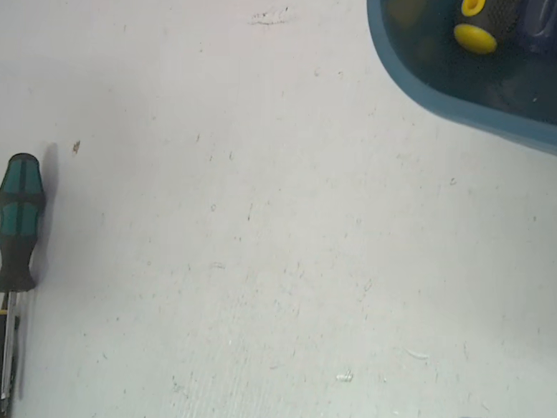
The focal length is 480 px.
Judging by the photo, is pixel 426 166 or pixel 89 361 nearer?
pixel 426 166

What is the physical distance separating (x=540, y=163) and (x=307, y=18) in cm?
14.2

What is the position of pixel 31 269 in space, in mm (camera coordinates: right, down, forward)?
(-183, 40, 387)

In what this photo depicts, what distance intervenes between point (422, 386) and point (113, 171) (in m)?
0.245

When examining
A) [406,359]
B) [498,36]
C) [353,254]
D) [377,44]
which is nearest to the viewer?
[377,44]

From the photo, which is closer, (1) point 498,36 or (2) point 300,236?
(1) point 498,36

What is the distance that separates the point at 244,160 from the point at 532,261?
15.2 centimetres

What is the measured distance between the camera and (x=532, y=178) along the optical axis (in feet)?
0.557

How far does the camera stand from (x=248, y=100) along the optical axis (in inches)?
10.69

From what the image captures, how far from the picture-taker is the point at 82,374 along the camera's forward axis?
323 millimetres

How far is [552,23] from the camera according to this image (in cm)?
15.9

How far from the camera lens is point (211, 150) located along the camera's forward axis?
0.283 metres

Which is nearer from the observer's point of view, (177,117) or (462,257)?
(462,257)

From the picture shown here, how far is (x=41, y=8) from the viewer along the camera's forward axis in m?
0.470

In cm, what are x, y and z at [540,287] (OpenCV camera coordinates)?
(9.3, 2.5, 16.4)

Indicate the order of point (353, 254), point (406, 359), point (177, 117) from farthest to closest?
point (177, 117) > point (353, 254) > point (406, 359)

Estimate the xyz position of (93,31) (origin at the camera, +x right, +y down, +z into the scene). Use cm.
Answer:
(-14.9, -13.7, 39.9)

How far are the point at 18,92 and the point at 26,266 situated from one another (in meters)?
0.174

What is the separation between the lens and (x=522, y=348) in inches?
6.47

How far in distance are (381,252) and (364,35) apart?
0.327ft

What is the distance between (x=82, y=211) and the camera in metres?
0.358

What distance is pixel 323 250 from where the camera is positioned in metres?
0.223

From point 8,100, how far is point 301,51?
34.5 centimetres
